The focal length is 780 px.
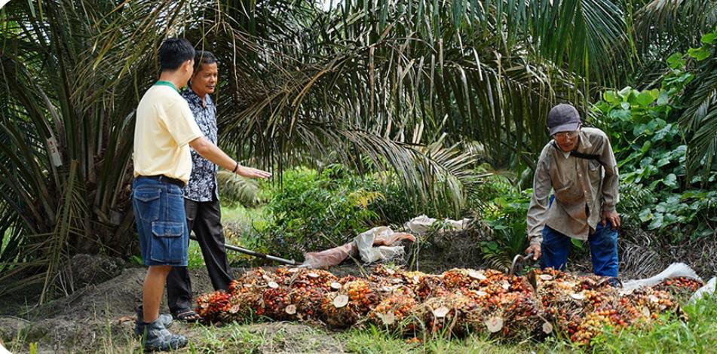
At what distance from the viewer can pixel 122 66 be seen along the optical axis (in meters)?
4.80

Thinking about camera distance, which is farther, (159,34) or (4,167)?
(4,167)

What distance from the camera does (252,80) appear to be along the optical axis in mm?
5312

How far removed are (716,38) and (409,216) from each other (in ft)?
11.2

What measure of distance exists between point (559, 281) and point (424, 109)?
1700mm

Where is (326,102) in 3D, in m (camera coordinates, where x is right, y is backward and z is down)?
(-0.22, -5.47, -0.53)

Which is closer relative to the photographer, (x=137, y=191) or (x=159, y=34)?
(x=137, y=191)

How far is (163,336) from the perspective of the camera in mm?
3717

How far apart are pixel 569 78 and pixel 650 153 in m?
1.81

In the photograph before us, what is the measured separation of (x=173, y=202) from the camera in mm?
3727

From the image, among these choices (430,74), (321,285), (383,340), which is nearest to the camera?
(383,340)

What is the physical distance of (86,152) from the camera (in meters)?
5.89

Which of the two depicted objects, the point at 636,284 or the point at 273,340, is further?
the point at 636,284

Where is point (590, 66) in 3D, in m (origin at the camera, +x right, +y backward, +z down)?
(1.34, -4.50, -0.64)

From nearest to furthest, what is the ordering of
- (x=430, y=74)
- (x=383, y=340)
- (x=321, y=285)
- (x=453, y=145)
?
(x=383, y=340) → (x=321, y=285) → (x=430, y=74) → (x=453, y=145)

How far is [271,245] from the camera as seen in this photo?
785 cm

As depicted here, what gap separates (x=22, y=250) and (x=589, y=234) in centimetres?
431

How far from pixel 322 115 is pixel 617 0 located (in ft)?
7.33

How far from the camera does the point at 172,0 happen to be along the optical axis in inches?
181

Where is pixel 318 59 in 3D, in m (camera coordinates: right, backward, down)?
(-0.29, -5.75, -0.87)

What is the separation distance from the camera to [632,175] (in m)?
6.56

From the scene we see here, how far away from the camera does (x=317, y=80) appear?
551cm

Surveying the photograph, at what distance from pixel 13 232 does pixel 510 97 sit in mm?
4348
